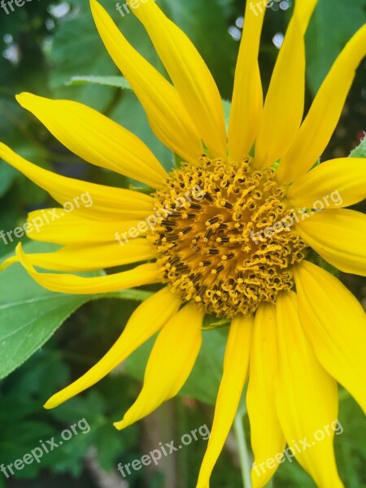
The depth at the yellow petal located at column 305, row 398 is 27.2 centimetres.
For point column 291, row 46 versus point column 221, row 169, the deeper object is point column 221, row 169.
Taking depth into account, the dark center floret located at column 225, row 237 and the yellow petal located at column 305, row 398 are 6.4 centimetres apart.
The camera sees the dark center floret located at column 225, row 237 at a depth of 30.3 centimetres.
The straight-line distance between point column 291, row 46 and point column 95, row 258 is 10.5 centimetres.
The camera is separated from point column 67, row 197 by 30.8 centimetres.
